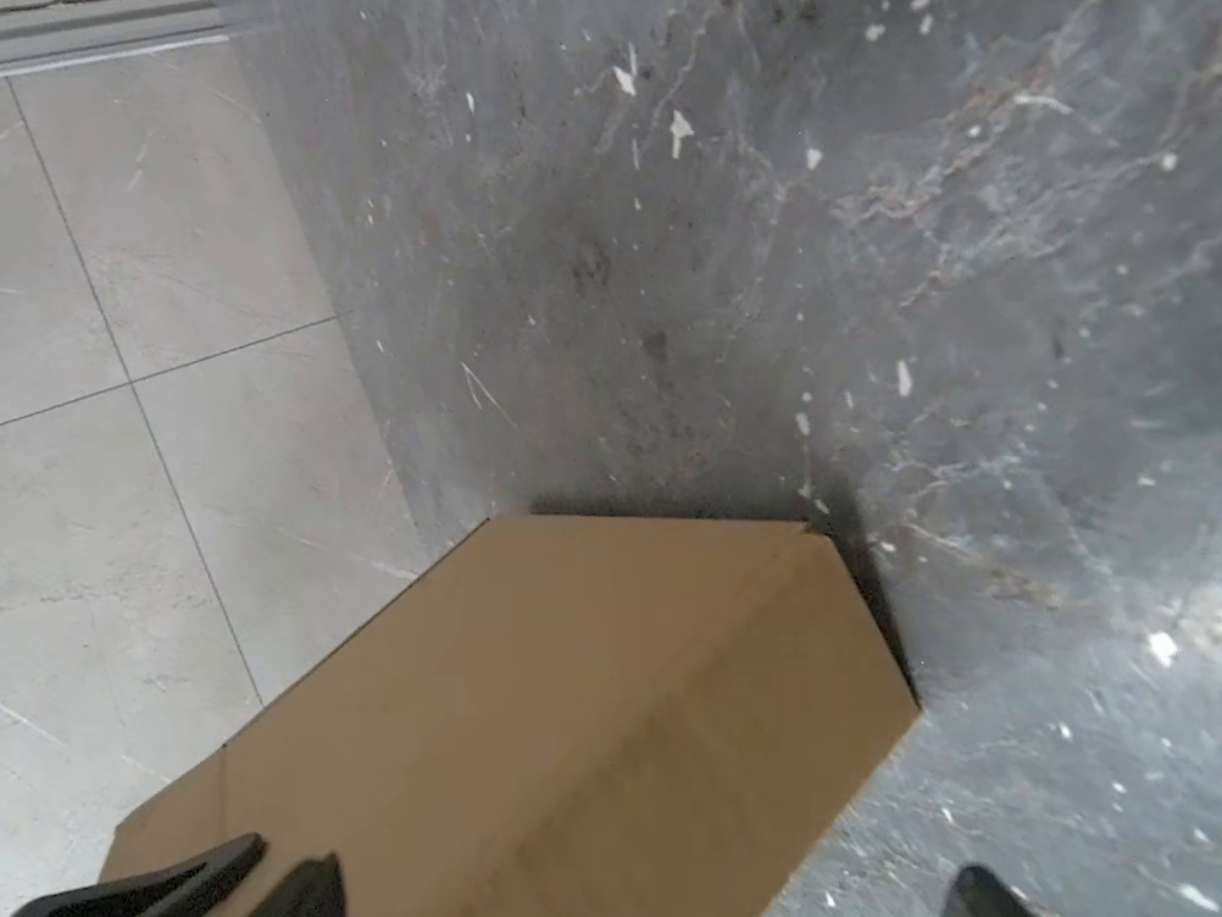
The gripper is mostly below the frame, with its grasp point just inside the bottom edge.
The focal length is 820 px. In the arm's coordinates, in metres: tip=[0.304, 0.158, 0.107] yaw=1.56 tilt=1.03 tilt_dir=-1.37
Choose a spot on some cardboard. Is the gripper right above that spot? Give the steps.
Cardboard: pixel (583, 744)
Spot straight below the gripper: (1128, 567)
Gap right in the image ≈ -0.056 m
Gap up in the image ≈ -0.061 m
Image right, in the arm's axes = (cos(yaw), sin(yaw)) = (cos(1.56), sin(1.56)) = (0.011, 1.000)
Image up, in the arm's axes = (-sin(yaw), cos(yaw)) = (-1.000, 0.011)
Move = gap right × image right + gap up × image up = -0.056 × (0.011, 1.000) + (-0.061) × (-1.000, 0.011) = (0.060, -0.057) m
Goal = tip + move = (0.304, 0.158) + (0.060, -0.057) = (0.364, 0.101) m
Distance to move = √(0.060² + (-0.057)²) = 0.083 m
Lined up (within 0.02 m)? 0.083 ≥ 0.02, so no
